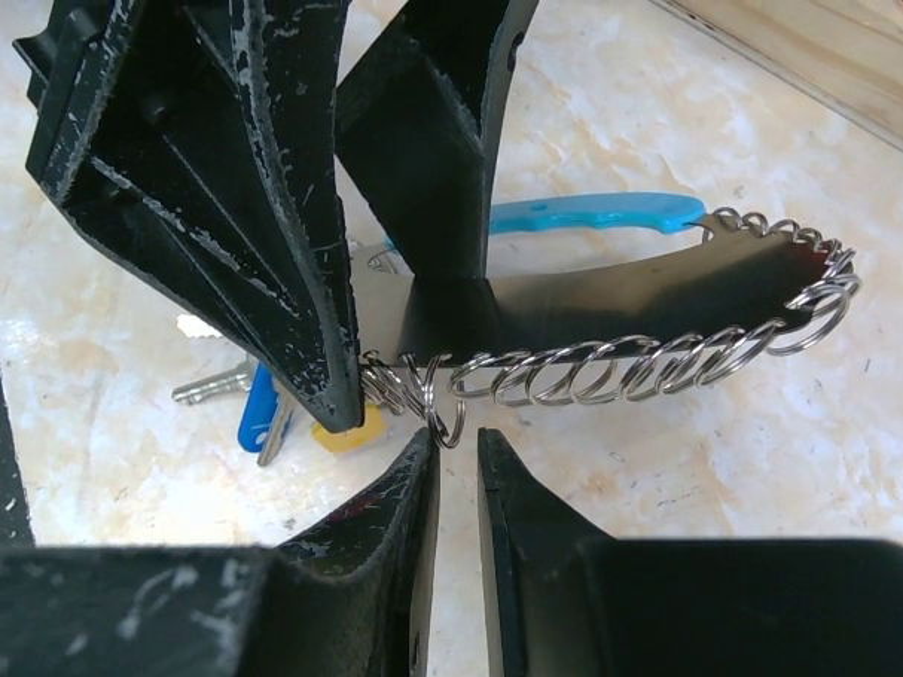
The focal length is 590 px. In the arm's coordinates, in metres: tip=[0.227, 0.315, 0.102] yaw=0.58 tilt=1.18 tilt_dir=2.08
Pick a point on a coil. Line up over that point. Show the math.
Coil: at (689, 360)
Going straight down, the gripper lands at: (424, 477)
Error right in the picture ≈ 0.046 m
Error up in the picture ≈ 0.014 m
Picture right, in the arm's axes = (cos(yaw), sin(yaw)) = (cos(0.58), sin(0.58)) = (0.836, 0.548)
Picture up, in the arm's axes = (-sin(yaw), cos(yaw)) = (-0.548, 0.836)
Move = error right * picture right + error up * picture up = 0.046 * (0.836, 0.548) + 0.014 * (-0.548, 0.836) = (0.031, 0.037) m
Goal = tip + move = (0.227, 0.315) + (0.031, 0.037) = (0.258, 0.352) m
Length of the move = sqrt(0.031^2 + 0.037^2) = 0.048 m
Lined up before the move (within 0.02 m)? 0.048 >= 0.02, so no
